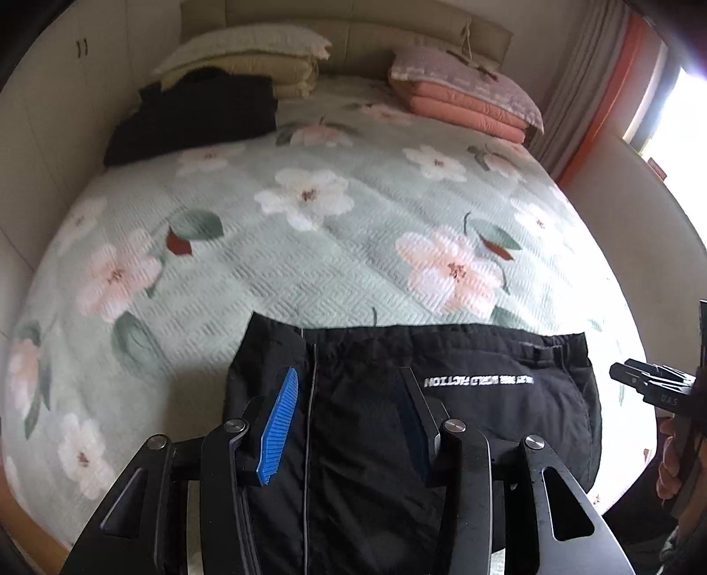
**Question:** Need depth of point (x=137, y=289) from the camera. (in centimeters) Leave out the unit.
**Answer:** 35.7

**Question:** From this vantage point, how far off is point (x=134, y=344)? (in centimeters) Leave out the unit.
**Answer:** 31.3

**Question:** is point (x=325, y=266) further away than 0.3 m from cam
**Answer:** yes

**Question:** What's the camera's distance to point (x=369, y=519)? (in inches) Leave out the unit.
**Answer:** 7.4

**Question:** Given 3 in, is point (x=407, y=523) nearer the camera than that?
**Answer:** no

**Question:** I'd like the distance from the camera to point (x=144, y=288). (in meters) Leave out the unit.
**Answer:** 0.360

